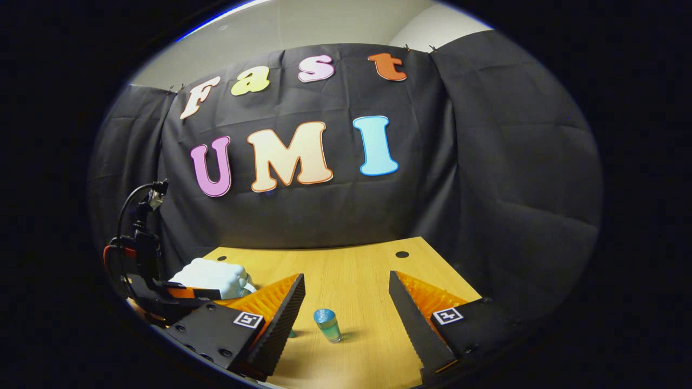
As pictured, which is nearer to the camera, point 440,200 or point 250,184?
point 250,184

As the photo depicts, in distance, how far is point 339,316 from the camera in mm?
368

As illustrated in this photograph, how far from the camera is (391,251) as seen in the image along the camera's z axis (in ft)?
2.285

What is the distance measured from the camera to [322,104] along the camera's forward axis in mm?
712

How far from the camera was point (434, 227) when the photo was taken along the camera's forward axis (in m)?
0.814

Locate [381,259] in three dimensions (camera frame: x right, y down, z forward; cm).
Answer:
(14.1, 27.0, 64.7)

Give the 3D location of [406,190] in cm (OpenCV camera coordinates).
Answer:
(27.9, -4.7, 76.3)

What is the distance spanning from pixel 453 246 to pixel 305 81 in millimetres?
1319

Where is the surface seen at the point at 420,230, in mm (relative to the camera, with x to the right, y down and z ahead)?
(383, 177, 821)

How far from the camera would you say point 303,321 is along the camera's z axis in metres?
0.348

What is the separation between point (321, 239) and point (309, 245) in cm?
6.8

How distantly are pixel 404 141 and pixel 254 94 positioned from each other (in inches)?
32.18

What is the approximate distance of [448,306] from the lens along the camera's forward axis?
0.253ft

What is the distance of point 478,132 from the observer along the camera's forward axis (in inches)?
24.01

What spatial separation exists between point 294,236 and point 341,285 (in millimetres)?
367

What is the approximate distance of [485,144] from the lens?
58.5 centimetres

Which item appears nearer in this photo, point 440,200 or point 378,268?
point 378,268

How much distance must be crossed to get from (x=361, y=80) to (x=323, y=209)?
2.548 feet

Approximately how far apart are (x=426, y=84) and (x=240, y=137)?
1079 mm

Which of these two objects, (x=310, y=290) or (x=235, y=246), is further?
(x=235, y=246)

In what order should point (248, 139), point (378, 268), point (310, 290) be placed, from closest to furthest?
point (310, 290)
point (378, 268)
point (248, 139)

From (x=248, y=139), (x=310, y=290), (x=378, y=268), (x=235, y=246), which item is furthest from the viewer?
(x=235, y=246)

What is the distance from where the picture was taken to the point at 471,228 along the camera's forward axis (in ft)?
2.440
